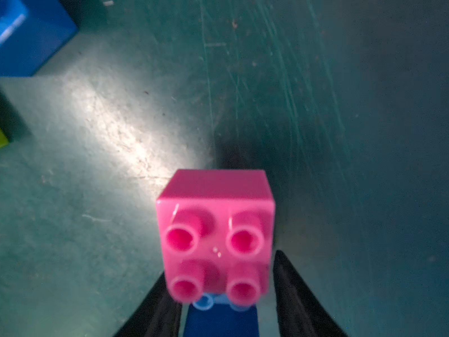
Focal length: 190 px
<question>Looking at the gripper, is the dark blue lego brick at (10, 34) off to its left or its right?
Options: left | right</question>
<answer>left</answer>
<question>How far from the camera would you say the dark blue lego brick at (10, 34) is?
Options: 4 inches | 2 inches | 1 inch | 9 inches</question>
<answer>2 inches</answer>
<question>image from the wrist: is it up or down to get on the dark blue lego brick at (10, 34)
Options: up | down</question>
<answer>up</answer>
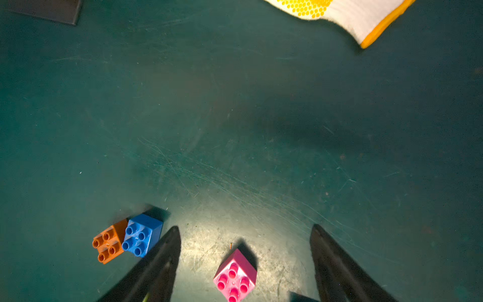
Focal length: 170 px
<question>How far from the camera would you say the pink lego brick is?
Options: 7 inches | 5 inches | 9 inches</question>
<answer>7 inches</answer>
<question>image from the wrist: is it up or down to get on the pink lego brick
Options: up | down</question>
<answer>down</answer>
